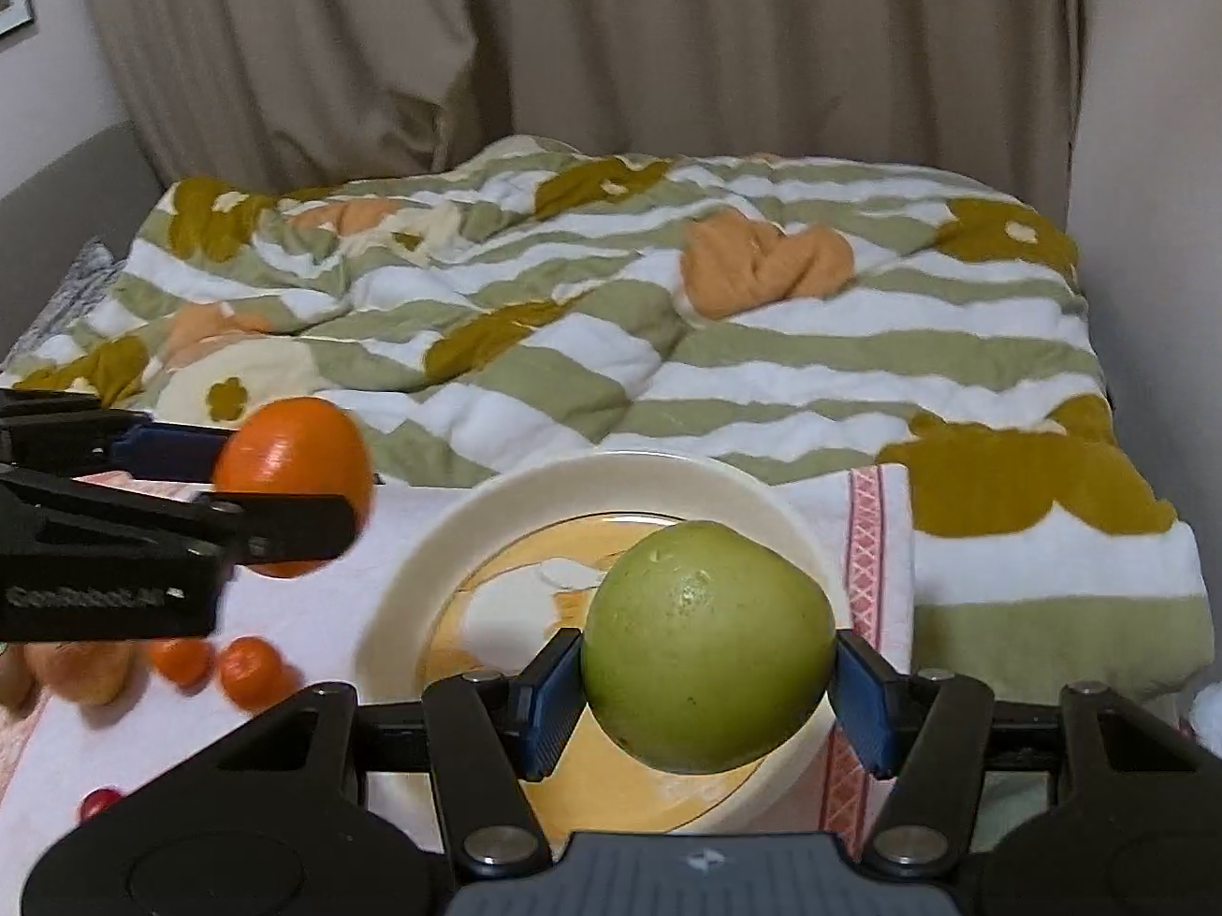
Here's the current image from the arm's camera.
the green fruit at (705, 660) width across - 4.6 cm
